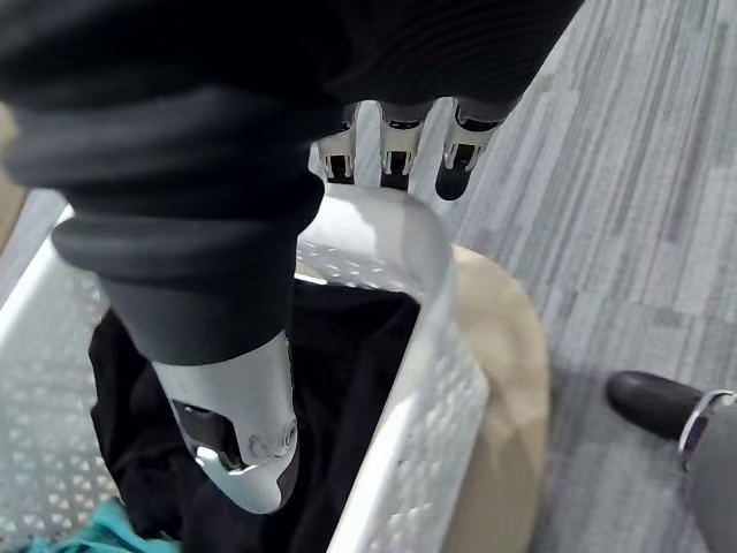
- Which sits closer to the camera, the black garment at pixel column 344, row 347 or the spot at pixel column 281, row 351, in this frame?
- The spot at pixel column 281, row 351
- Check if the spot at pixel column 50, row 360 is closer to camera than the spot at pixel column 508, row 234.
- Yes
- Depth to the spot at pixel column 407, row 447, please. I need it in inches. Round it.
- Roughly 4 inches
- depth from camera for the spot at pixel column 580, row 242
I need it in inches. Round it.
- Roughly 22 inches
- What is the distance between the spot at pixel column 343, row 456 and the spot at pixel column 281, row 351, measured point to point (inches)? Round it.
- Roughly 6 inches
